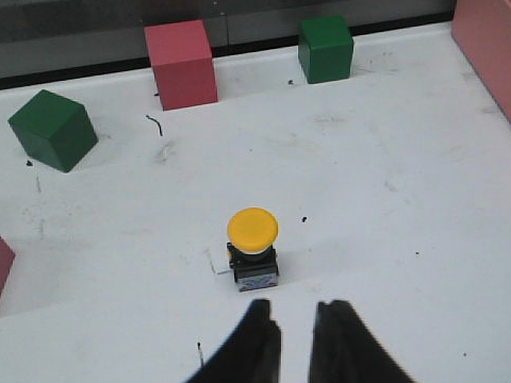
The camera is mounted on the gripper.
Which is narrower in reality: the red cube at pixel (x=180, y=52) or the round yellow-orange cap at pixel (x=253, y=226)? the round yellow-orange cap
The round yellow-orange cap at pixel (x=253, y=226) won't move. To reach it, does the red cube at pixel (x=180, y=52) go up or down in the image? down
